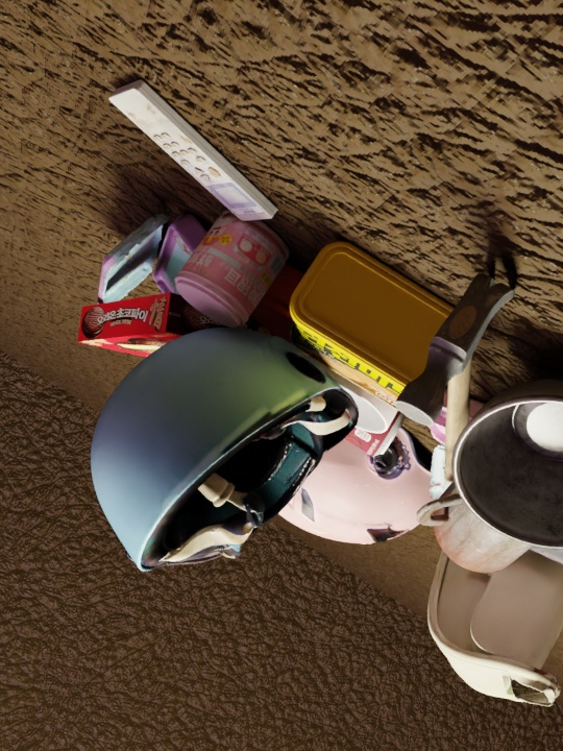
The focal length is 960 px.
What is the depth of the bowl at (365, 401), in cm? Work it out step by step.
Edges: (317, 364), (397, 414)
Real size ≈ 9.2 cm
Apparent size = sqrt((397 - 317)^2 + (414 - 364)^2) = 94 px
Distance = focal length * real size / apparent size = 960 * 9.2 / 94 = 94.0 cm
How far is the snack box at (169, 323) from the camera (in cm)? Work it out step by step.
Edges: (76, 335), (287, 309)
Real size ≈ 20.8 cm
Apparent size = sqrt((287 - 76)^2 + (335 - 309)^2) = 213 px
Distance = focal length * real size / apparent size = 960 * 20.8 / 213 = 93.7 cm
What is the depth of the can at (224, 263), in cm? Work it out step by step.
Edges: (263, 223), (201, 313)
Real size ≈ 9.0 cm
Apparent size = sqrt((263 - 201)^2 + (313 - 223)^2) = 109 px
Distance = focal length * real size / apparent size = 960 * 9.0 / 109 = 79.3 cm
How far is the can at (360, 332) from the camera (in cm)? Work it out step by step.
Edges: (294, 288), (424, 369)
Real size ≈ 12.0 cm
Apparent size = sqrt((424 - 294)^2 + (369 - 288)^2) = 153 px
Distance = focal length * real size / apparent size = 960 * 12.0 / 153 = 75.3 cm
